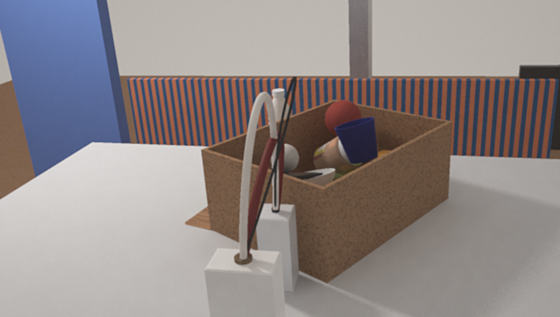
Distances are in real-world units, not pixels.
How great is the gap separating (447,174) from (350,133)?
232 mm

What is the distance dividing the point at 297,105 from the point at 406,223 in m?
0.755

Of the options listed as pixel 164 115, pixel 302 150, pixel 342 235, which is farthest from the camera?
pixel 164 115

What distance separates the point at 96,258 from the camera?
1.049 meters

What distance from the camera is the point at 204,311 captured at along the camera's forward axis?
34.61 inches

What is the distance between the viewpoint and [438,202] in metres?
1.161

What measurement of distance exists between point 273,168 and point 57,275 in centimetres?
54.5

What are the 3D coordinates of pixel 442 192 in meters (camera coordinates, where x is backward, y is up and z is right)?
(-1.165, -0.070, 0.335)

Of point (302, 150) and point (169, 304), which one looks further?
point (302, 150)

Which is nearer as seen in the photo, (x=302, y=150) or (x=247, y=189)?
(x=247, y=189)

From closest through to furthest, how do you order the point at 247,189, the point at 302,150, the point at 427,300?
the point at 247,189 < the point at 427,300 < the point at 302,150

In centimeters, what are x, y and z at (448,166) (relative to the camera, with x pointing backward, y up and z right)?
(-115.8, -1.6, 34.6)

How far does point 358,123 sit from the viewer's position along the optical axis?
116.2 centimetres

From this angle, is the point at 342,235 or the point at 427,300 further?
the point at 342,235

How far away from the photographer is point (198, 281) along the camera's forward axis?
3.140ft

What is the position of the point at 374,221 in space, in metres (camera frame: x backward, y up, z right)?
(-0.995, -0.111, 0.167)

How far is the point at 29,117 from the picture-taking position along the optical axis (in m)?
2.324

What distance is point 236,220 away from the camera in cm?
105.5

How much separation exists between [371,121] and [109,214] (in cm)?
59.0

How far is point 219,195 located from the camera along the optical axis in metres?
1.067

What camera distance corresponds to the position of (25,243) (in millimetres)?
1120

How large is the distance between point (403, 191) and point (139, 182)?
25.88 inches

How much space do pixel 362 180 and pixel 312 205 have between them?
0.337 feet
